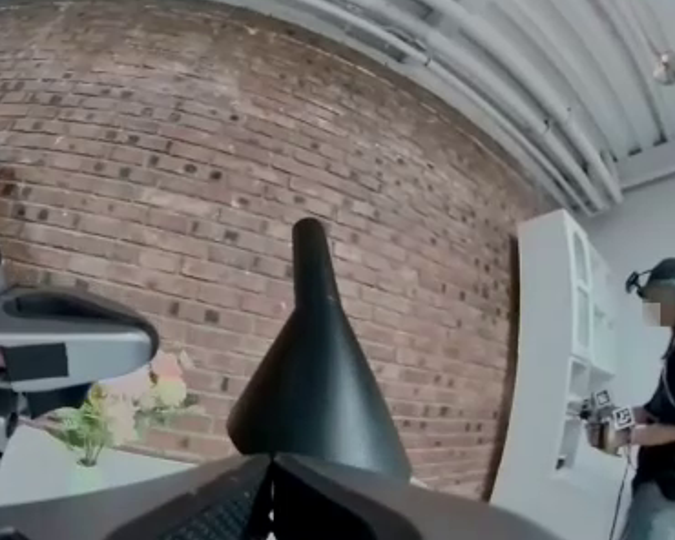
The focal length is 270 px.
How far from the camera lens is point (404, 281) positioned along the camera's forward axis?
101.3 centimetres

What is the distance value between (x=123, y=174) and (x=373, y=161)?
87.4cm

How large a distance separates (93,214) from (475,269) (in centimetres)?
145.6

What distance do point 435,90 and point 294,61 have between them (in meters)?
0.858

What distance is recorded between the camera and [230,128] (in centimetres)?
82.1

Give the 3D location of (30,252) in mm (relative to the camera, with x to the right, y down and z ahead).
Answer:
(-804, -81, 458)

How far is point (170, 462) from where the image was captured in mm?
517

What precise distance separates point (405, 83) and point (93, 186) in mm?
1497

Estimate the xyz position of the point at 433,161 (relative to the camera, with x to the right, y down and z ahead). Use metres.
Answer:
(0.452, -0.504, 1.271)

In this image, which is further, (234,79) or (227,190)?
(234,79)

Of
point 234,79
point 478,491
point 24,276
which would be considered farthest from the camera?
point 478,491

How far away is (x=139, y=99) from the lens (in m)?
0.697

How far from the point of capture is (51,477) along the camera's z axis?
291mm

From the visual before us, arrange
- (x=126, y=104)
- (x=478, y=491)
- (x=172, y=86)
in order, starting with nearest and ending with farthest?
(x=126, y=104)
(x=172, y=86)
(x=478, y=491)

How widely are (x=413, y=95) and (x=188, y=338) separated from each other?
1.525 m

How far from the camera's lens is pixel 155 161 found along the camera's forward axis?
68.4cm

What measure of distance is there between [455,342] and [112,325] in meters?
1.176

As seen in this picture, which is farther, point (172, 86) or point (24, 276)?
point (172, 86)

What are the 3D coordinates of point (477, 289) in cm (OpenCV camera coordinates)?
(63.3, 7.4, 122.6)

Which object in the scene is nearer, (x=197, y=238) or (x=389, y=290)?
(x=197, y=238)

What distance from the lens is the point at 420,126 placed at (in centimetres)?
129.8

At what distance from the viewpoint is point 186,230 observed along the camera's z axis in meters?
0.686

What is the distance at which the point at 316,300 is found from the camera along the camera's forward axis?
0.254m
